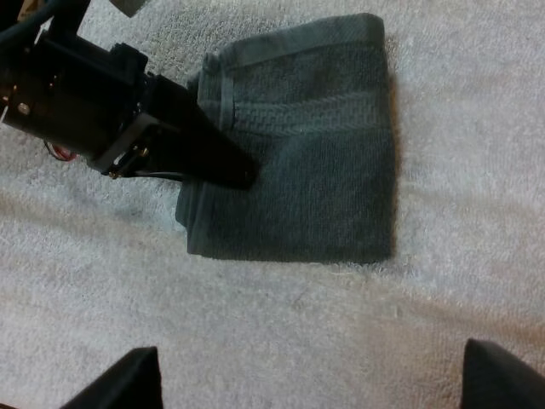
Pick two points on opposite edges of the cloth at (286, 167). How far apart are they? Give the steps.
Actual size ≈ 17.6 cm
Edge pixels: (285, 260), (288, 29)
Apparent size = √((288 − 285)² + (260 − 29)²) = 231 px
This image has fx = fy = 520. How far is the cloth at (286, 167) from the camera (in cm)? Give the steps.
Distance = focal length × actual size / apparent size = 520 × 17.6 / 231 = 39.6 cm
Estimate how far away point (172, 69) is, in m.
0.43
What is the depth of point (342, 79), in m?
0.37
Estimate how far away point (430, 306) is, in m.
0.34
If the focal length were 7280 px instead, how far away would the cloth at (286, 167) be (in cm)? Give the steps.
Distance = focal length × actual size / apparent size = 7280 × 17.6 / 231 = 554.7 cm
